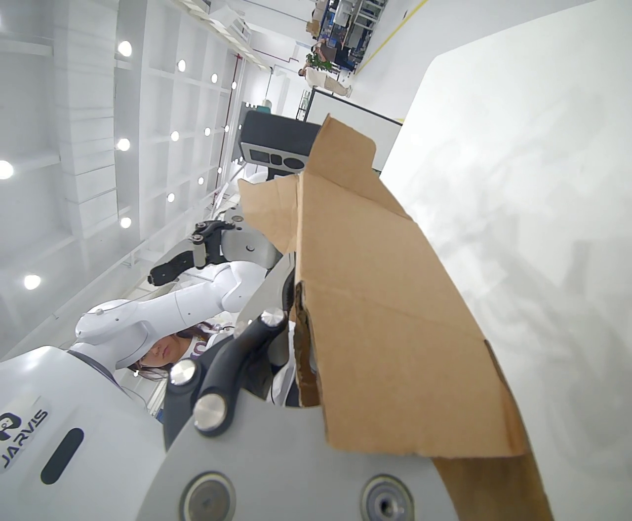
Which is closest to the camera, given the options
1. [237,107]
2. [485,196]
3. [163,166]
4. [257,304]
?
[257,304]

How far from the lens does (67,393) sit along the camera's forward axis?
0.990ft

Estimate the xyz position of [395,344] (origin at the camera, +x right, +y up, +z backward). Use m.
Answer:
(0.024, -0.028, -0.068)

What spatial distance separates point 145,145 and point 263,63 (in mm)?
3308

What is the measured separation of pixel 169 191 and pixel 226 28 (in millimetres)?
3490

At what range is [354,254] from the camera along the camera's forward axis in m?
0.09

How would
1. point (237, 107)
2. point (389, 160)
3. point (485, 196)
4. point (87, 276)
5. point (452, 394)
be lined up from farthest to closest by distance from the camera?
1. point (237, 107)
2. point (87, 276)
3. point (389, 160)
4. point (485, 196)
5. point (452, 394)

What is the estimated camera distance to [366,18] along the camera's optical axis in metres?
3.49

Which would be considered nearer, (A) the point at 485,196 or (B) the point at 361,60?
(A) the point at 485,196

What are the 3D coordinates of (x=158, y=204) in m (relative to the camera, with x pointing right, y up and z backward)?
(-3.488, 0.988, -5.213)

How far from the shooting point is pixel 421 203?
0.35 metres

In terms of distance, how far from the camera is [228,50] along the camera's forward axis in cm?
534.8

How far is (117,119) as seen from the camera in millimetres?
3978

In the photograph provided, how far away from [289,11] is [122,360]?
585.4cm

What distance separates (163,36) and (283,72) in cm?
252.2

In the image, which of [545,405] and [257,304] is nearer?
[257,304]

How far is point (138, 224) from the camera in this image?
4.78 metres

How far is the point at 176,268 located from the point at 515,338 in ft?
0.92

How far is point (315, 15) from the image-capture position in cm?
380.4

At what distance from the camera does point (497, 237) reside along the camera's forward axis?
213 mm

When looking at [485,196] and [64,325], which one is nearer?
[485,196]

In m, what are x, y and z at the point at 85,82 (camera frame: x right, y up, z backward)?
(-3.421, 2.495, -3.173)

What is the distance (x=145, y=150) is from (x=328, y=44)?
3.90 metres
